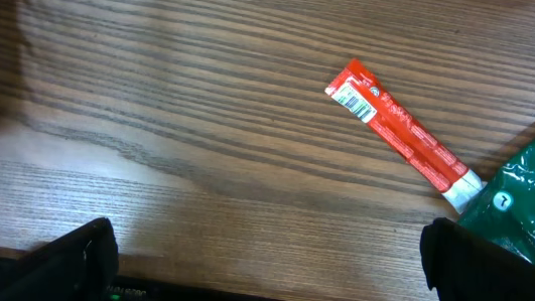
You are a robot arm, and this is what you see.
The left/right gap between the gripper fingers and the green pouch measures 197 millimetres to the right.
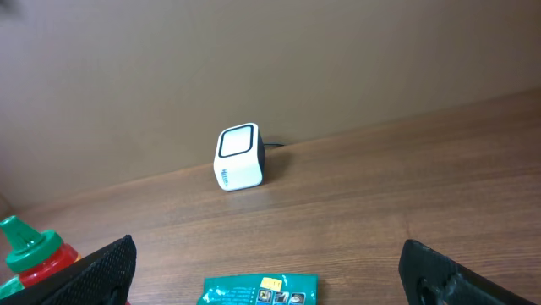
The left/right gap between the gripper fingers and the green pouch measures 14 millimetres to the left.
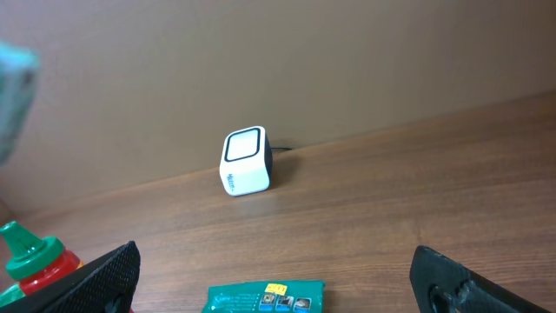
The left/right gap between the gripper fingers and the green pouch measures 3 millimetres to the left.
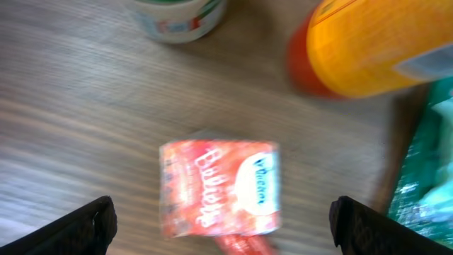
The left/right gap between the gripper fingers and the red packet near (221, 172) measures 3 millimetres to the left.
